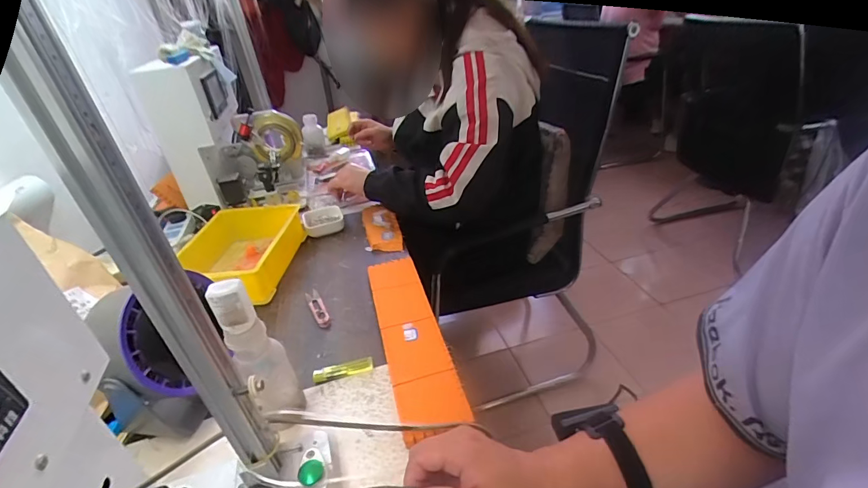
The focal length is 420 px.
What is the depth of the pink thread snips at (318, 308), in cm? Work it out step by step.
Endpoints: (311, 290), (329, 327)
Actual size ≈ 6.5 cm
Size in pixels = √((329 − 311)² + (327 − 290)²) = 41 px
Distance from the camera = focal length × actual size ÷ size in pixels = 420 × 6.5 ÷ 41 = 66.6 cm
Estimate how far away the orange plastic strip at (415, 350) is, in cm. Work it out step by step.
Endpoints: (396, 259), (438, 422)
Actual size ≈ 23.8 cm
Size in pixels = √((438 − 396)² + (422 − 259)²) = 168 px
Distance from the camera = focal length × actual size ÷ size in pixels = 420 × 23.8 ÷ 168 = 59.5 cm
